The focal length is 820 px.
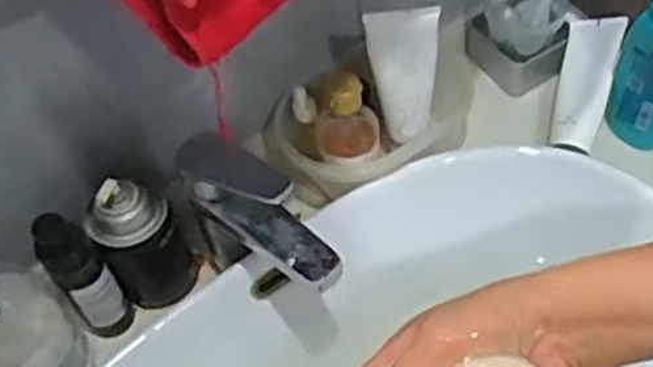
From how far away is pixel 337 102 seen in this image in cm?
67.6

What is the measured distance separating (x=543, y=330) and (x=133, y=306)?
1.379 feet

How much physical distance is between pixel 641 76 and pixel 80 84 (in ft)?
1.531

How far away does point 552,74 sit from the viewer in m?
0.831

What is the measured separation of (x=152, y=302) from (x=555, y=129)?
391mm

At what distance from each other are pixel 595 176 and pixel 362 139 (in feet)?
0.659

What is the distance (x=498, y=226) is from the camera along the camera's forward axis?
0.707 meters

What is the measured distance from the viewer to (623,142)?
782mm

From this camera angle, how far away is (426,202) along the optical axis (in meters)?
0.714

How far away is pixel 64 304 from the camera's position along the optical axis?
659 mm

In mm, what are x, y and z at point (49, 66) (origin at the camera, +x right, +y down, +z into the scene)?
(-190, -81, 616)

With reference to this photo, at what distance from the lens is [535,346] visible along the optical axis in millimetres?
395

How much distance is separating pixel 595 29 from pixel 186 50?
0.473 meters

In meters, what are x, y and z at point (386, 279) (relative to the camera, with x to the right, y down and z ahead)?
(0.054, 0.086, 0.734)

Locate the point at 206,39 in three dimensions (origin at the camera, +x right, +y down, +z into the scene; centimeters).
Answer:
(-6.3, -7.8, 46.7)

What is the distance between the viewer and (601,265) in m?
0.393

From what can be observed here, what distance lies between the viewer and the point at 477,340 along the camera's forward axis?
1.289 ft

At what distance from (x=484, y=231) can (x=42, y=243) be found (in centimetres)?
35.0
